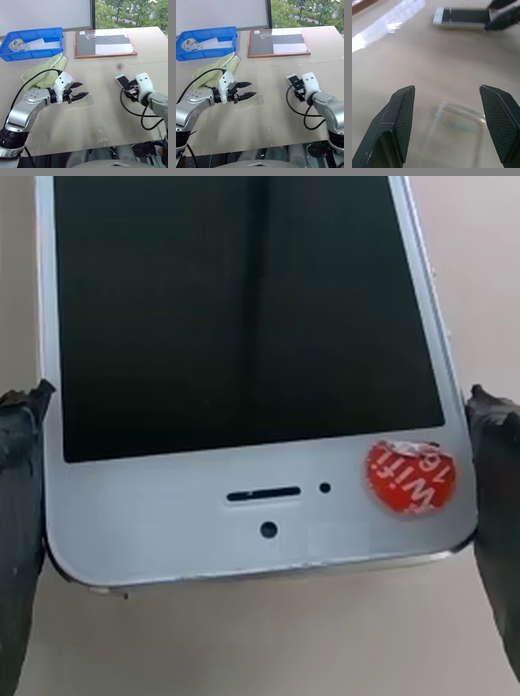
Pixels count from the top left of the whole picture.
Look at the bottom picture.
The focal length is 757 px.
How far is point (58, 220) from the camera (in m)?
0.112
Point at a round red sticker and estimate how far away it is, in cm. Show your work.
Pixel: (417, 475)
Endpoints: (365, 478), (457, 478)
Apparent span = 457 − 365 = 92 px
Physical span ≈ 1.1 cm
Depth = focal length × physical span ÷ apparent span = 757 × 1.1 ÷ 92 = 9.1 cm
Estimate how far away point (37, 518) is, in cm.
9.4
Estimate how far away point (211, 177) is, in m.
0.113
